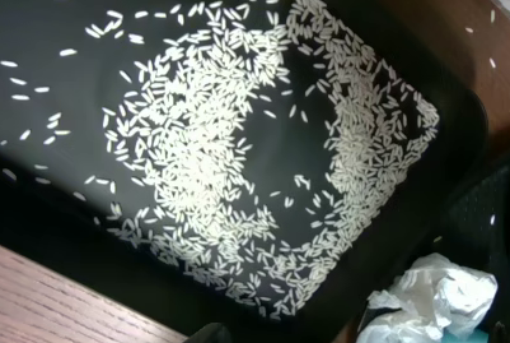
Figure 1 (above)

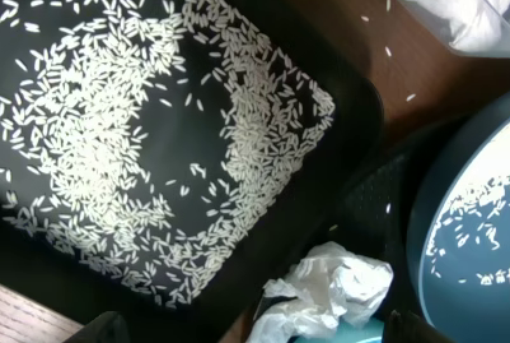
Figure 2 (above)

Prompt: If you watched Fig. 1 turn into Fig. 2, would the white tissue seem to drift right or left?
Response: left

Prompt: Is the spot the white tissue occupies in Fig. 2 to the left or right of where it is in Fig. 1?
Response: left

